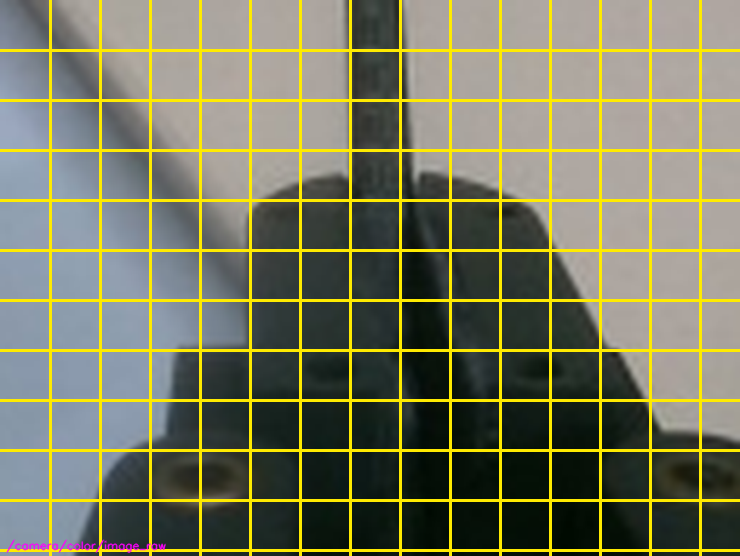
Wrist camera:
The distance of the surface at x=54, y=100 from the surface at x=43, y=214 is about 0.021m.
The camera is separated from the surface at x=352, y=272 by 0.093m.
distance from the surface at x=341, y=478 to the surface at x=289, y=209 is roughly 0.030m
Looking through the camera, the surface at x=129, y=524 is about 0.069m away.
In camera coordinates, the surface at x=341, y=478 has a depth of 0.079m.
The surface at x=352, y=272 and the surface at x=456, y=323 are 0.010m apart.
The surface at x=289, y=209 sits 0.103m from the camera.
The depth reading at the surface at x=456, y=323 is 0.088m.
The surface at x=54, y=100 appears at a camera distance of 0.189m.
